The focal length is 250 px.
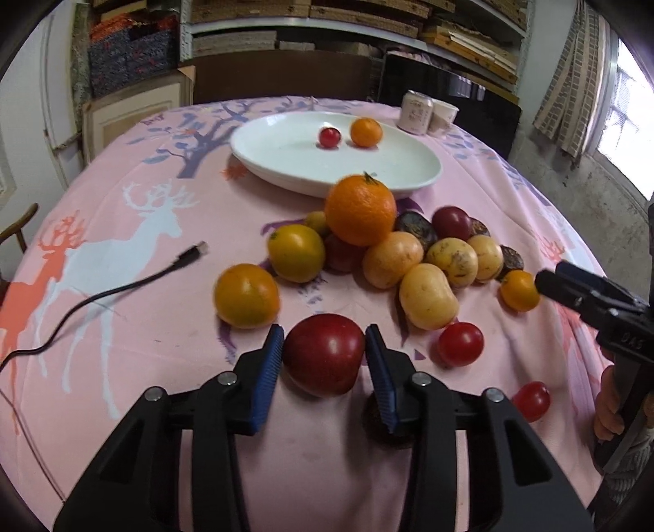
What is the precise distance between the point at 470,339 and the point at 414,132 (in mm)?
472

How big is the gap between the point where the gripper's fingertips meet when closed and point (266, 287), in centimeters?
3.9

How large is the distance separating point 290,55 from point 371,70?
1.278ft

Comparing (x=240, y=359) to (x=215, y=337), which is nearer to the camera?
(x=240, y=359)

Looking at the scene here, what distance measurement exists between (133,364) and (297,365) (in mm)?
106

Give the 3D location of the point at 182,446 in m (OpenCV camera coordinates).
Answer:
(-0.072, 0.090, 0.089)

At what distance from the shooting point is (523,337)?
15.5cm

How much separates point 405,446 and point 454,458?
0.234 feet

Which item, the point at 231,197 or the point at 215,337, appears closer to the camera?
the point at 215,337

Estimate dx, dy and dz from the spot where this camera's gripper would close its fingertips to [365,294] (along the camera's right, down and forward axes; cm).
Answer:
(2.9, -1.8, 4.0)

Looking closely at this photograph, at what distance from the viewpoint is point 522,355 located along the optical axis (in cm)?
14.4

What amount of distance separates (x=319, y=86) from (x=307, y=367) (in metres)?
1.22

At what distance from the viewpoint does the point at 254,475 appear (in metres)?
0.09

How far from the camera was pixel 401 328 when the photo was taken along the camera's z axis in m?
0.16

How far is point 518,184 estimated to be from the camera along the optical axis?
1.205ft

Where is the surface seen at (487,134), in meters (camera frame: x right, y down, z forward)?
(0.968, -0.797, 1.090)

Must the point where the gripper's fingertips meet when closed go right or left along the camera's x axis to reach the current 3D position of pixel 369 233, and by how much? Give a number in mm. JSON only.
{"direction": "right", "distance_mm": 28}

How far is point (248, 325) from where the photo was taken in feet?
0.43

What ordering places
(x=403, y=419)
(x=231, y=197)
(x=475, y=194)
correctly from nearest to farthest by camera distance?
(x=403, y=419) → (x=231, y=197) → (x=475, y=194)

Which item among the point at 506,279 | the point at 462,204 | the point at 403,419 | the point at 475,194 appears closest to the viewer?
the point at 403,419

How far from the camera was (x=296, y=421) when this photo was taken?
11.2 centimetres

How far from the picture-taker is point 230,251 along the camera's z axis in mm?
182

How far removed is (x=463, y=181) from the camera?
0.33 m

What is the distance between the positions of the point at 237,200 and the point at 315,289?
0.407 ft

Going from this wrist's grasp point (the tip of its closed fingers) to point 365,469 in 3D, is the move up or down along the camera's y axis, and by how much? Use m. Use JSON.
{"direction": "down", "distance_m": 0.066}

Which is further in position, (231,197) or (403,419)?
(231,197)

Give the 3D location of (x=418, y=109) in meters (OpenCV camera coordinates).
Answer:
(0.194, -0.325, 0.407)
